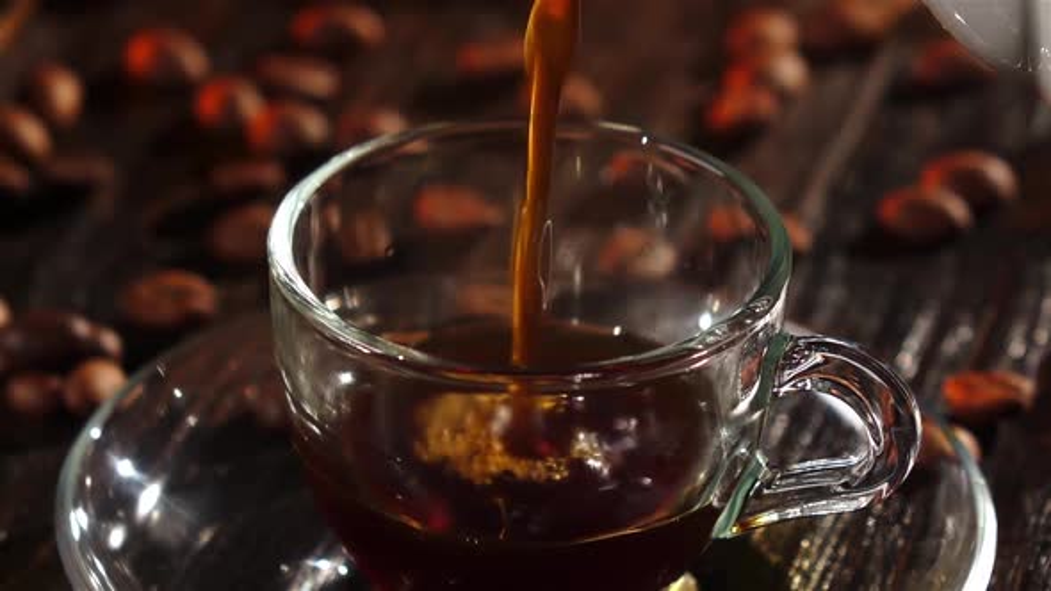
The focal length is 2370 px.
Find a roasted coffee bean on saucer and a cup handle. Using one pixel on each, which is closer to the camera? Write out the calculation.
Roasted coffee bean on saucer: at (170, 301), depth: about 33.4 cm
Cup handle: at (829, 472), depth: about 26.3 cm
Compare the depths: 26.3 < 33.4
Answer: cup handle
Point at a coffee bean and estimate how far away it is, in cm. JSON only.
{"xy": [923, 214], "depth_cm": 35.7}
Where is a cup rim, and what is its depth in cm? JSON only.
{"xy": [545, 376], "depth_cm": 23.9}
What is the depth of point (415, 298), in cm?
30.6
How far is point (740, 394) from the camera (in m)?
0.255
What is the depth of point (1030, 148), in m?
0.384
